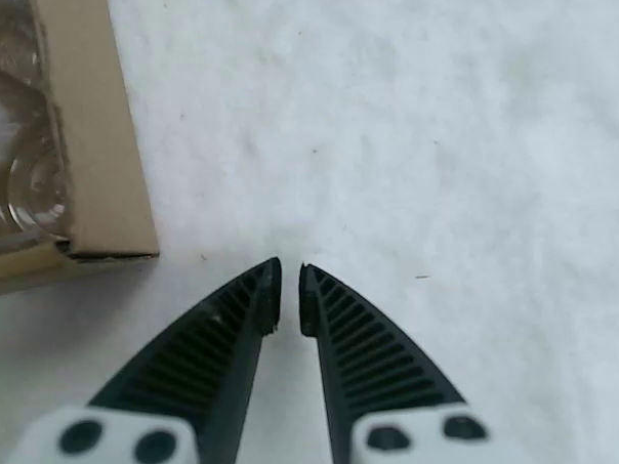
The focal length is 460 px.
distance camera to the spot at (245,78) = 0.175 meters
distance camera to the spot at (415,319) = 0.164 meters
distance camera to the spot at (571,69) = 0.168 meters
